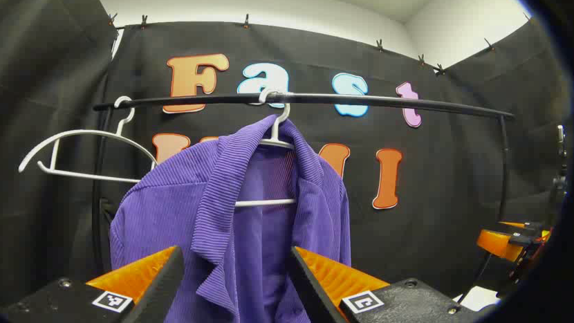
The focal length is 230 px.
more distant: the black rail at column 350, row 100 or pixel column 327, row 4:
Pixel column 327, row 4
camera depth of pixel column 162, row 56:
79.5 centimetres
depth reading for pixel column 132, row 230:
17.1 centimetres
